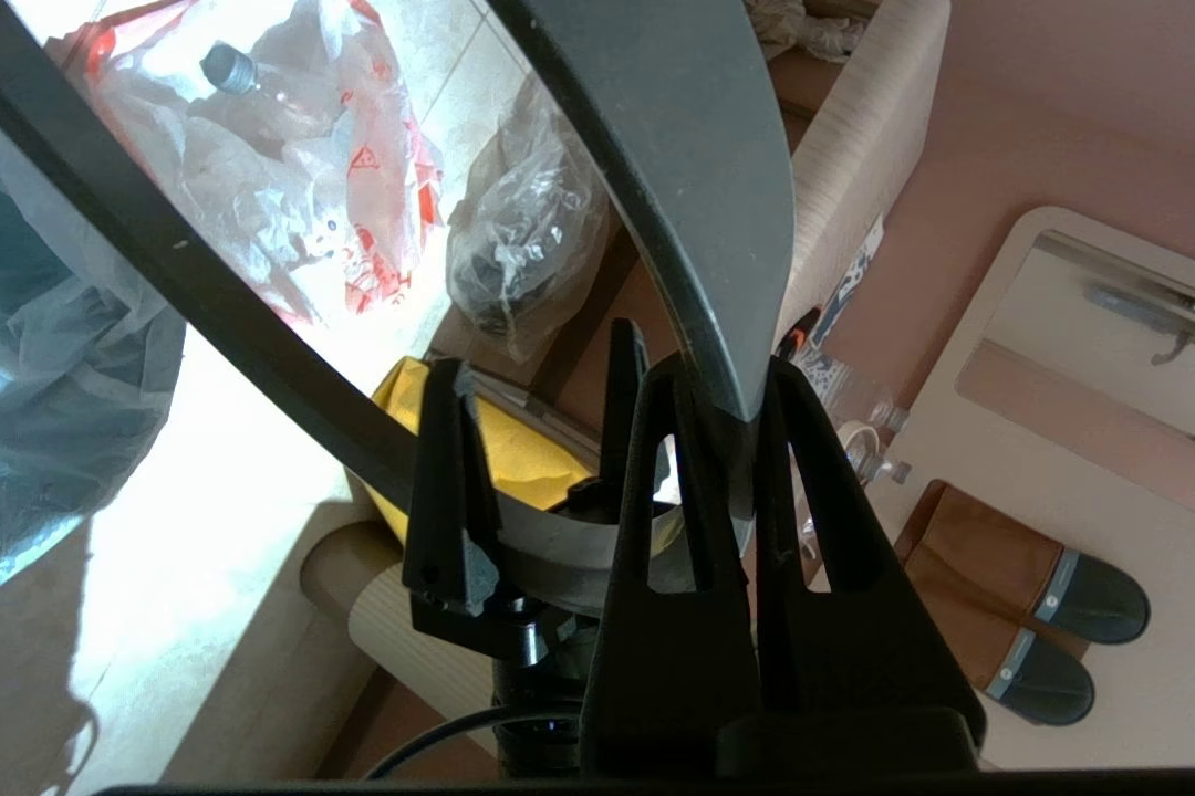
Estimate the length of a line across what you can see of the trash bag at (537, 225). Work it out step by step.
True span ≈ 19.3 cm
Opposite edges: (468, 182), (598, 264)
Span in the image = √((598 - 468)² + (264 - 182)²) = 154 px
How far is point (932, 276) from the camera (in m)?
1.070
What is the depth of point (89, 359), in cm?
32.5
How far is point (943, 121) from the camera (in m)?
1.093
